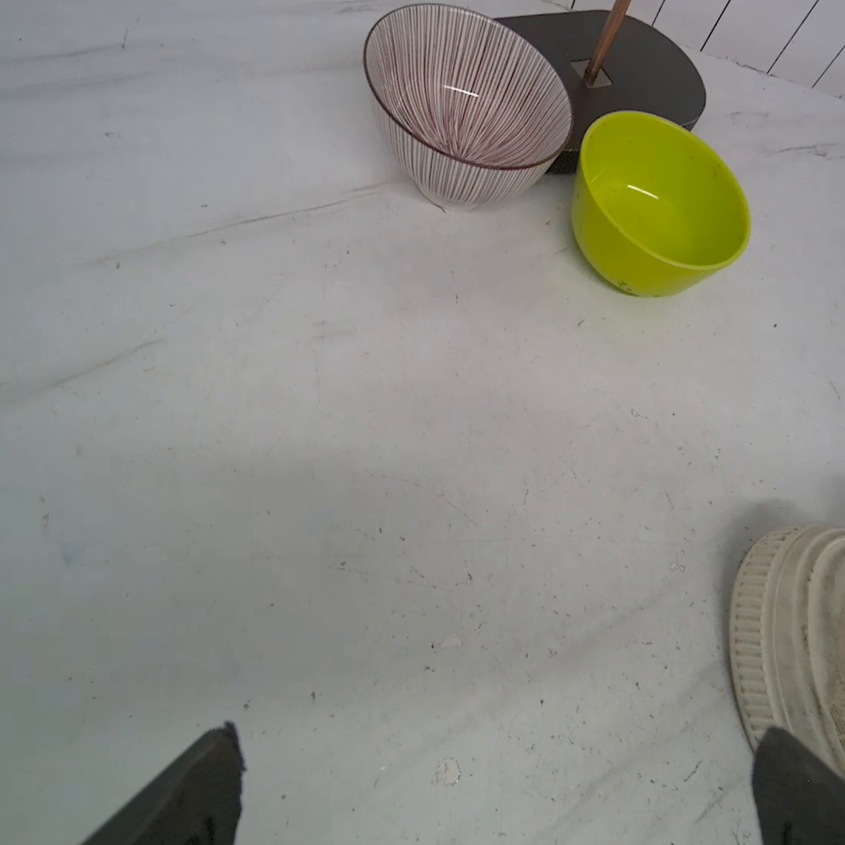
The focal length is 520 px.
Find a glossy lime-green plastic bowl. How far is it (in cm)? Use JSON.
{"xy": [660, 202], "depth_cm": 35.5}
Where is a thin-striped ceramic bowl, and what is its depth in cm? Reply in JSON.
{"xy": [466, 102], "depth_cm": 31.9}
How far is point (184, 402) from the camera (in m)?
0.23
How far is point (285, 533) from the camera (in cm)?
22.1
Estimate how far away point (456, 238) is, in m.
0.31
